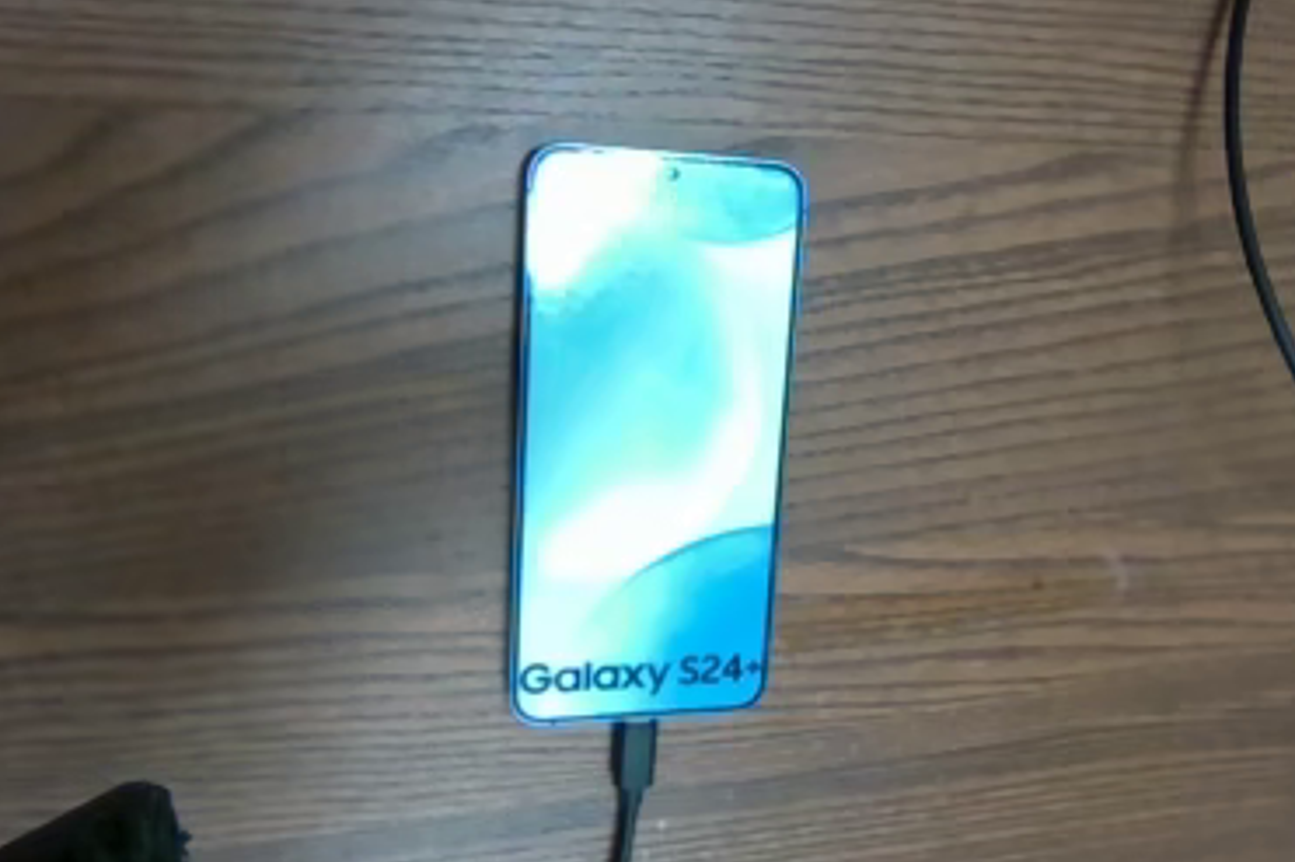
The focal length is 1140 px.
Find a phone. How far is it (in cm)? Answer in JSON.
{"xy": [657, 232], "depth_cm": 29.9}
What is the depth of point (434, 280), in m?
0.29
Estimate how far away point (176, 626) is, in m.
0.29
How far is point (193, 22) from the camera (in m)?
0.26
